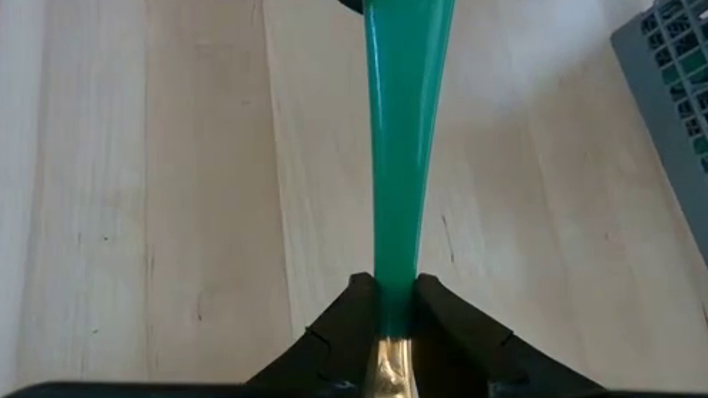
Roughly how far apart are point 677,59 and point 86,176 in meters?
0.313

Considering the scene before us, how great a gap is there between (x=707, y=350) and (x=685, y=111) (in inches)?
5.37

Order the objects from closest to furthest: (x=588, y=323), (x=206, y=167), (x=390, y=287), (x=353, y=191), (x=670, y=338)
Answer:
(x=390, y=287)
(x=206, y=167)
(x=353, y=191)
(x=588, y=323)
(x=670, y=338)

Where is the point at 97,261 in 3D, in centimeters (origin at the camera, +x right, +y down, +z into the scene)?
(-8.1, 2.0, 14.2)

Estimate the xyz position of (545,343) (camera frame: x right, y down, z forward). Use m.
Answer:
(0.086, 0.065, 0.207)

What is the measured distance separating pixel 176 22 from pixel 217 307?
0.372 ft

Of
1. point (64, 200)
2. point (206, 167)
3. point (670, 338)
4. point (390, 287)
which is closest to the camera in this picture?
point (390, 287)

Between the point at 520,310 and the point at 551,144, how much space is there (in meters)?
0.097

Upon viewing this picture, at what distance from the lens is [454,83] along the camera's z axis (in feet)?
0.780

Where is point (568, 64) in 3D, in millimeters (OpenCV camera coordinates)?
(129, -80, 285)

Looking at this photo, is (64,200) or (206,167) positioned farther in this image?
(206,167)

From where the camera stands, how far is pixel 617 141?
0.279 metres

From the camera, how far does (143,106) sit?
166 mm

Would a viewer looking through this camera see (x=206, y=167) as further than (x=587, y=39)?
No

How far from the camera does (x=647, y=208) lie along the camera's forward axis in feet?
0.885

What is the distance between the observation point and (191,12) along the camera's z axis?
187mm

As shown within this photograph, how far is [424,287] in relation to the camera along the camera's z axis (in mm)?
97

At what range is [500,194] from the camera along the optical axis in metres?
0.225

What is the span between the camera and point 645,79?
29.4 centimetres

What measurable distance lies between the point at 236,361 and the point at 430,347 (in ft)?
0.292

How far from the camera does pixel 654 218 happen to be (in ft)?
0.886

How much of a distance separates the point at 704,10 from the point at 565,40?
0.227 feet

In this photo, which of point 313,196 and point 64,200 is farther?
point 313,196
